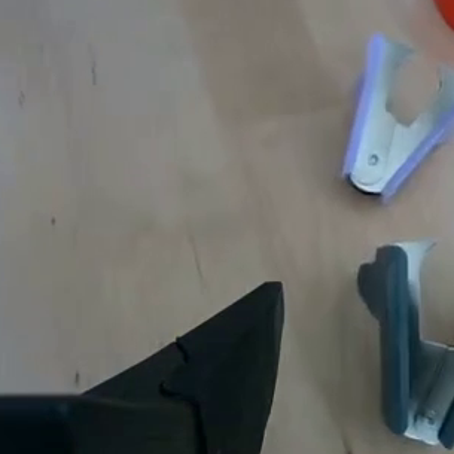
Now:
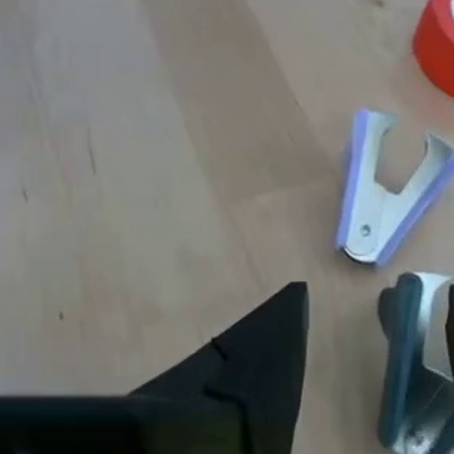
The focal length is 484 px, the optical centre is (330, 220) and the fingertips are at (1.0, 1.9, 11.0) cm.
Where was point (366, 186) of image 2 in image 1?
[377, 116]
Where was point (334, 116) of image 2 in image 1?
[347, 51]
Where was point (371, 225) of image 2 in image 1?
[379, 155]
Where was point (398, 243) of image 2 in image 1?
[405, 175]
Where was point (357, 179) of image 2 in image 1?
[368, 108]
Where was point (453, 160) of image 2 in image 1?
out of view
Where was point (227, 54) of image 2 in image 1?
out of view
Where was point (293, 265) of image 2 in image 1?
[297, 191]
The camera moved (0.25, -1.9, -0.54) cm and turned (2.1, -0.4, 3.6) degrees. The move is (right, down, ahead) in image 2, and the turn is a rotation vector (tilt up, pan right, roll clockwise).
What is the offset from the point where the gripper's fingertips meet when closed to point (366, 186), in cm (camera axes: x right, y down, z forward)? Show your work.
In image 1: (377, 116)
Lens distortion: small
Without the rotation = (377, 116) rotated by (-2.1, 0.4, -3.6) degrees = (374, 132)
Parallax in y = 132 - 186 = -54 px
Pixels from centre = 132 - 220 = -88 px
Depth = (focal length · move down - pixels from centre · move ahead) / parallax = (484 · (-1.9) - (-88) · (-0.54)) / (-54) = (-919.6 - 47.52) / (-54) = -967.12 / (-54) = 17.9 cm
Right of the camera = (x - centre x) · depth / focal length = (366 - 330) · 17.9 / 484 = 1.3 cm
Down from the camera = (y - centre y) · depth / focal length = (186 - 220) · 17.9 / 484 = -1.3 cm
From the fingertips = (right, down, depth) - fingertips = (1.3, -1.3, 17.9) - (1.0, 1.9, 11.0) = (0.3, -3.2, 6.9) cm
Is that point where the fingertips would close? no
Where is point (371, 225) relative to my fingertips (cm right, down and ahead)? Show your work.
In image 1: (379, 155)
Lens distortion: small
Without the rotation = (379, 155) rotated by (-2.1, 0.4, -3.6) degrees = (379, 170)
Parallax in y = 170 - 225 = -55 px
Pixels from centre = 170 - 220 = -50 px
Depth = (focal length · move down - pixels from centre · move ahead) / parallax = (484 · (-1.9) - (-50) · (-0.54)) / (-55) = (-919.6 - 27) / (-55) = -946.6 / (-55) = 17.2 cm
Right of the camera = (x - centre x) · depth / focal length = (371 - 330) · 17.2 / 484 = 1.5 cm
Down from the camera = (y - centre y) · depth / focal length = (225 - 220) · 17.2 / 484 = 0.2 cm
From the fingertips = (right, down, depth) - fingertips = (1.5, 0.2, 17.2) - (1.0, 1.9, 11.0) = (0.5, -1.7, 6.2) cm
Is that point where the fingertips would close? no
